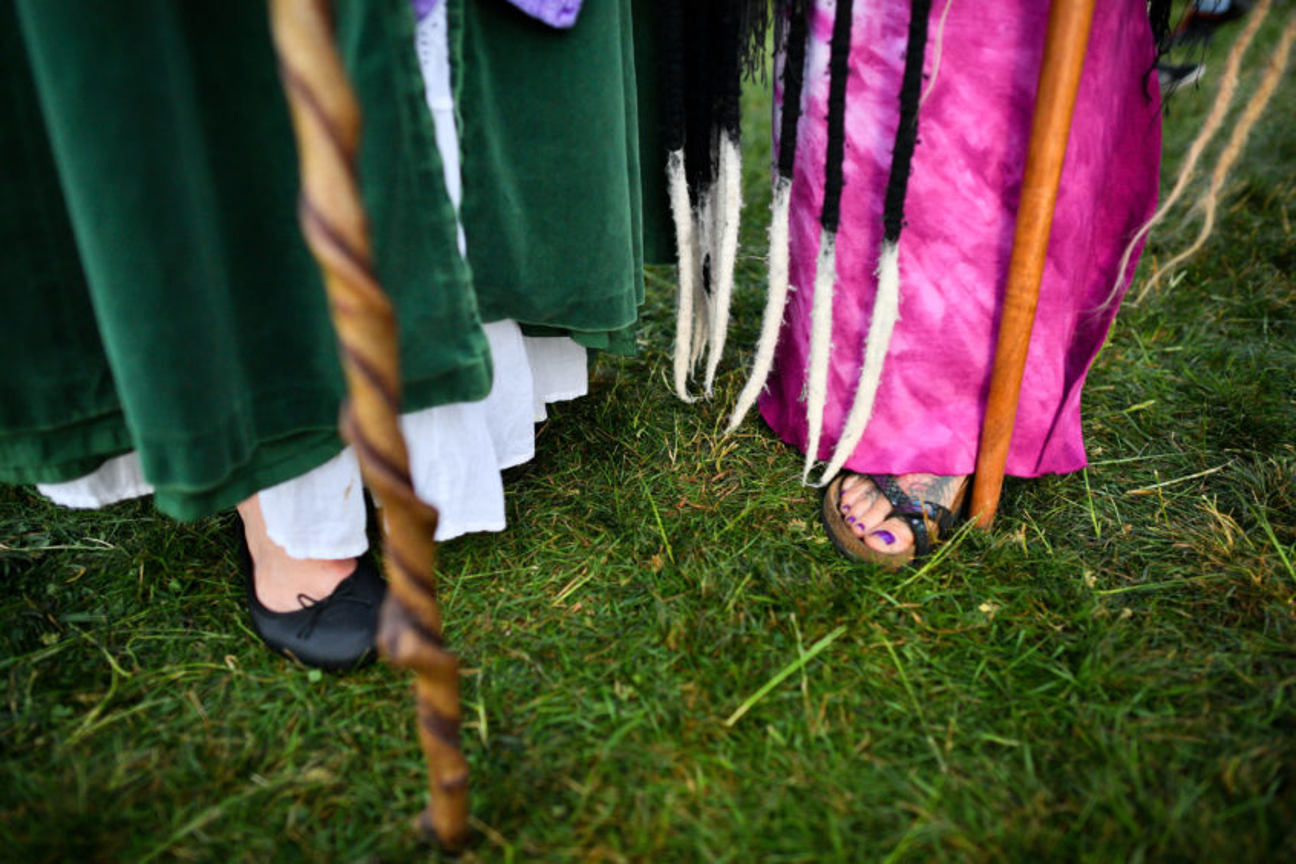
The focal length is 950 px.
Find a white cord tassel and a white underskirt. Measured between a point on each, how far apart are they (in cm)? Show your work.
White cord tassel: at (725, 248), depth ≈ 72.2 cm
White underskirt: at (432, 455), depth ≈ 62.7 cm
Difference in the image plane ≈ 25.2 cm
Depth difference = 72.2 - 62.7 = 9.5 cm
Total distance = √(difference in the image plane² + depth difference²) = √(25.2² + 9.5²) = 26.9 cm
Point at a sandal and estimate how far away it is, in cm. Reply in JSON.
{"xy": [901, 509], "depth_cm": 73.3}
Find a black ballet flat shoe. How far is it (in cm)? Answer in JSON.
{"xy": [322, 618], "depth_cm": 64.5}
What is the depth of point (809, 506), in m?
0.77
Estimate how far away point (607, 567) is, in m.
0.71
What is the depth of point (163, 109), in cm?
47.7
